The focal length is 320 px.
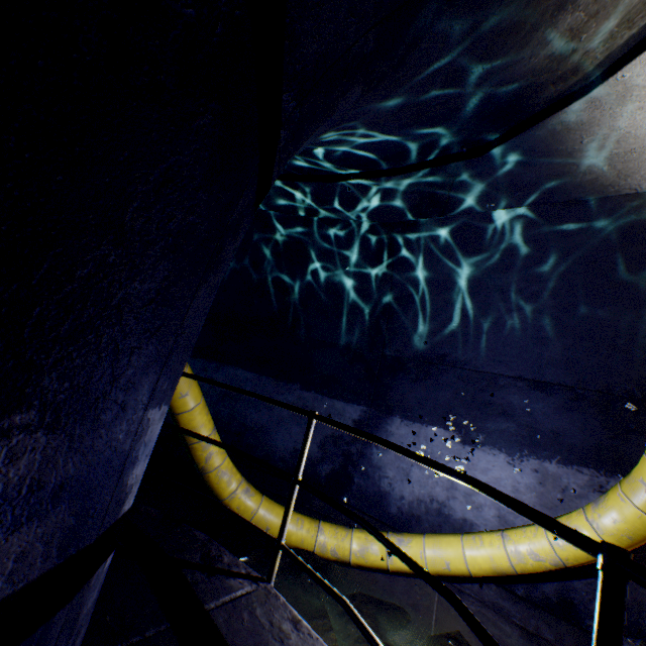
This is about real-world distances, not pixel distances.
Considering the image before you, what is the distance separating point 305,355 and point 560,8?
204 inches

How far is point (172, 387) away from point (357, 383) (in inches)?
190

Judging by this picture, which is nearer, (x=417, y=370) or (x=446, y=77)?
(x=446, y=77)

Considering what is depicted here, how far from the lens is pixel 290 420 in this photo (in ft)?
19.4

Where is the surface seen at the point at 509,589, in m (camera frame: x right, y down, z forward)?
(2.21, 3.17, 3.83)

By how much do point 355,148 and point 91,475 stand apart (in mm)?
3136

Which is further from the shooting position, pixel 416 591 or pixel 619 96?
pixel 416 591

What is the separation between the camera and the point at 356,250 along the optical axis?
508 cm

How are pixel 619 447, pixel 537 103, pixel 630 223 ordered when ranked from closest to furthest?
pixel 537 103
pixel 630 223
pixel 619 447

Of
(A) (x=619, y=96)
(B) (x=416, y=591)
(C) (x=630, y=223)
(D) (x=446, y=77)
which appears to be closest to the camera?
(D) (x=446, y=77)

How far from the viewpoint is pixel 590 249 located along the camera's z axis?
3459mm

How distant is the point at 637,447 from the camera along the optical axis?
362 cm

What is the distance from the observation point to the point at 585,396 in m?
3.90

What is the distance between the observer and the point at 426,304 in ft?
16.4

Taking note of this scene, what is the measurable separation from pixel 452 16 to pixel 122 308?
72.6 inches

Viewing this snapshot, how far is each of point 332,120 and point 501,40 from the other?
3.52 ft

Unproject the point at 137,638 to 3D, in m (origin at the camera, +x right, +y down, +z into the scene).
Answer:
(-0.95, 1.61, 1.65)

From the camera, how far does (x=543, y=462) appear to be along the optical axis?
399cm

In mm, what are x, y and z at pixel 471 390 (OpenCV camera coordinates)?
(2171, 979, 4711)

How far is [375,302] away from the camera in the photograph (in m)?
5.46

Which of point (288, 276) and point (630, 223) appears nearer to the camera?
point (630, 223)

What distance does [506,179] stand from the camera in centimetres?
304

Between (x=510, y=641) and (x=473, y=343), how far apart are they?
11.0 feet
